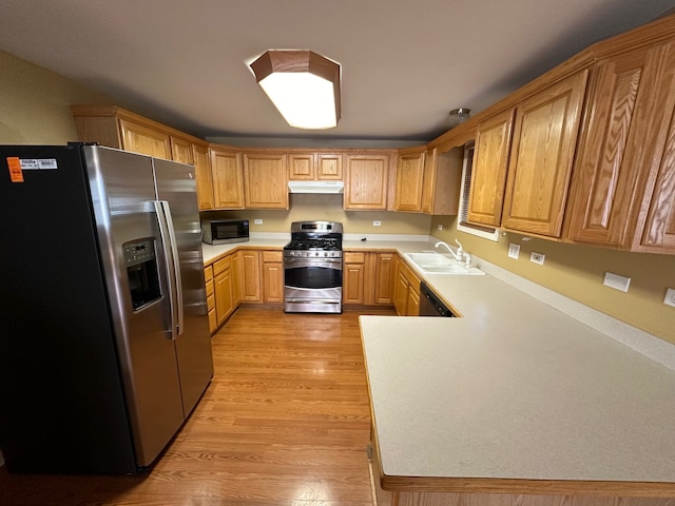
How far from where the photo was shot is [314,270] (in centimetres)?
345

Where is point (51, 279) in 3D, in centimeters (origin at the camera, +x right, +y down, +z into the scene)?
(-136, 13, 124)

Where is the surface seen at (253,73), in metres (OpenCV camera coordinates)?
(-0.55, -1.18, 1.71)

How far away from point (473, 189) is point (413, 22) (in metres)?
1.27

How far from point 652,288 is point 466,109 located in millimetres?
1924

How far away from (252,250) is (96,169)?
94.6 inches

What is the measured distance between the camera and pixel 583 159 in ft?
3.55

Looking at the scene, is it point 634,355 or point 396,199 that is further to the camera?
point 396,199

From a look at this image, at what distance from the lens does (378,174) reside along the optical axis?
353 centimetres

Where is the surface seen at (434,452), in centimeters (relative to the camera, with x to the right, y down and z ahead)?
(25, 52, 68)

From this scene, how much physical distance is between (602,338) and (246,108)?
2994 mm

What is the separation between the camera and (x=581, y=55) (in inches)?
41.5

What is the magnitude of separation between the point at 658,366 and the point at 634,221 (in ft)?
2.10

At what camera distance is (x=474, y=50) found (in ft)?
4.61

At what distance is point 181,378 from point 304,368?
40.5 inches

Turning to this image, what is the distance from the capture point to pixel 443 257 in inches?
117

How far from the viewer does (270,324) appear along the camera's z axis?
3279mm

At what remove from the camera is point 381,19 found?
117 centimetres

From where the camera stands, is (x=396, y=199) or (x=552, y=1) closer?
(x=552, y=1)

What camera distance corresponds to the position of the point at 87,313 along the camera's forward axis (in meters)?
1.26

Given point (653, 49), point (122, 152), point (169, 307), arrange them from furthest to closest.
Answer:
point (169, 307)
point (122, 152)
point (653, 49)

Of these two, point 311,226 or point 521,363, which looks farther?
point 311,226

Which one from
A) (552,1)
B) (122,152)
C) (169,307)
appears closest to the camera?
(552,1)
